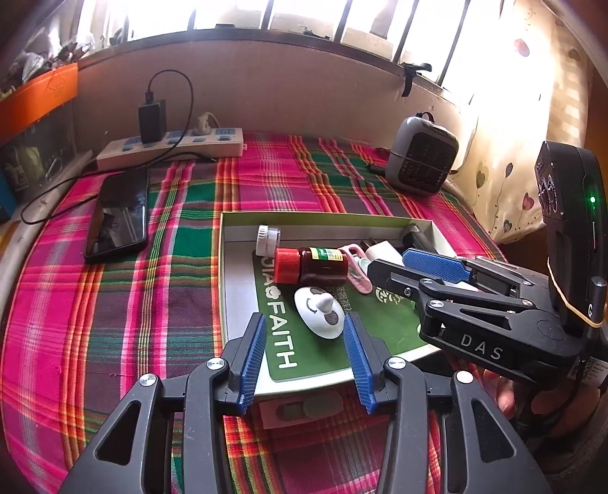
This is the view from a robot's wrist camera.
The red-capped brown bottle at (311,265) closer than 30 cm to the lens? Yes.
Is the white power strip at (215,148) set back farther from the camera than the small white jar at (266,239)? Yes.
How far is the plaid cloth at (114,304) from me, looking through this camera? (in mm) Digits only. 145
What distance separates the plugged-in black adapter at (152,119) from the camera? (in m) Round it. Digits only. 0.25
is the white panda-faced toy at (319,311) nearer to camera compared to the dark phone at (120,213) Yes.
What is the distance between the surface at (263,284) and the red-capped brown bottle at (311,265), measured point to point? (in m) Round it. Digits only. 0.04
